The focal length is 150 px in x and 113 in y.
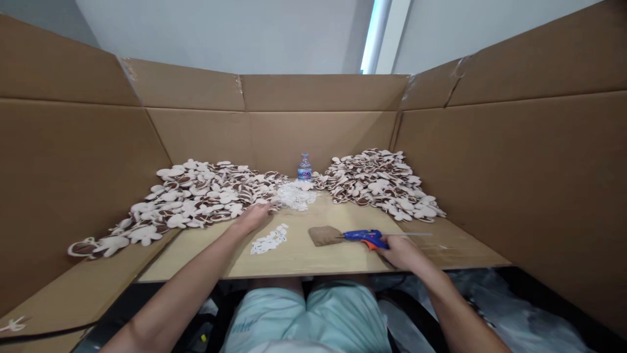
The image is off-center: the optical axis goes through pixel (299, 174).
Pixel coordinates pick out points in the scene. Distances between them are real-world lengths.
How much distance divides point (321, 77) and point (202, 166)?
0.711 metres

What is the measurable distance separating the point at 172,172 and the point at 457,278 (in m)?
1.265

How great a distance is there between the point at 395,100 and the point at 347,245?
31.94 inches

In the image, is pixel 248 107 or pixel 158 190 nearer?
pixel 158 190

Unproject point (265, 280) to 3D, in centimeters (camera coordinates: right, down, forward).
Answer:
(-9.7, 39.9, 43.8)

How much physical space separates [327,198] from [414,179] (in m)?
0.358

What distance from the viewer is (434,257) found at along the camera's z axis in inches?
14.43

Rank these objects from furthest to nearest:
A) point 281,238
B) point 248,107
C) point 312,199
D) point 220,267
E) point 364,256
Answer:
point 248,107 > point 312,199 > point 281,238 > point 364,256 > point 220,267

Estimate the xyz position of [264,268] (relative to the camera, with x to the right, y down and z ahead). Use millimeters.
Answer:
(-78, 277, 344)

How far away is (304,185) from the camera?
0.725 metres

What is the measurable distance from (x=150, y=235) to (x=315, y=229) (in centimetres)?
44.6

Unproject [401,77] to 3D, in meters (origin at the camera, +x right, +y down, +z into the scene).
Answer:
(0.419, -0.530, 0.628)

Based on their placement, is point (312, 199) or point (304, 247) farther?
point (312, 199)

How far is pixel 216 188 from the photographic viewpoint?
0.646m

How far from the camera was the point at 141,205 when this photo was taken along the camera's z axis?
0.480 m

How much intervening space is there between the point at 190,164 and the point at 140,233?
382 mm

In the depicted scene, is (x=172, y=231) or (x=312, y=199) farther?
(x=312, y=199)

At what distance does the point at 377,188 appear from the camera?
583 mm

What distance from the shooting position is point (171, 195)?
550 millimetres

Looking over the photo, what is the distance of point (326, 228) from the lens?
453 mm

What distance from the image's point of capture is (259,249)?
390 mm

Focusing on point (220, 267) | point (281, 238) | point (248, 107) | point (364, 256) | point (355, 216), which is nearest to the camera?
point (220, 267)

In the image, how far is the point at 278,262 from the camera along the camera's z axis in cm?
35.7
